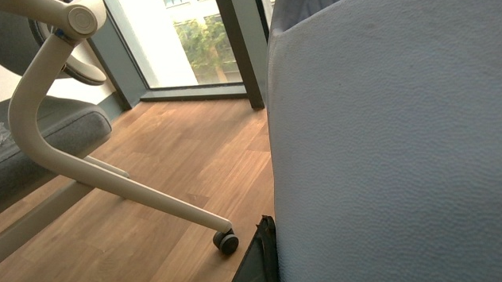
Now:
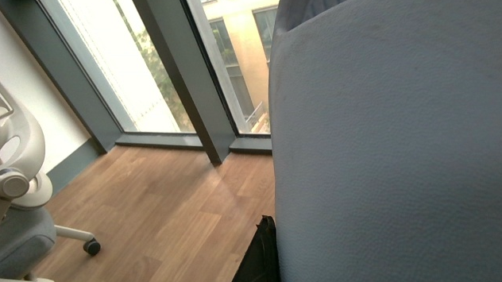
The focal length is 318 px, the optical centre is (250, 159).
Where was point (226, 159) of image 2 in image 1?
hidden
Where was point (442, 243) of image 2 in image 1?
on the gripper
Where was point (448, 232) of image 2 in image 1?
on the gripper
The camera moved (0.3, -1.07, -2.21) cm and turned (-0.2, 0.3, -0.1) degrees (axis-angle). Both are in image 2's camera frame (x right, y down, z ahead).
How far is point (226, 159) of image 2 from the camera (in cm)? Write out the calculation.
Same point in image 1: hidden, so can't triangulate
Estimated depth ≈ 135.6 cm
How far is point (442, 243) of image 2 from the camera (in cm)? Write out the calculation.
Same point in image 1: it moves with the camera, so can't triangulate
Estimated depth ≈ 6.0 cm
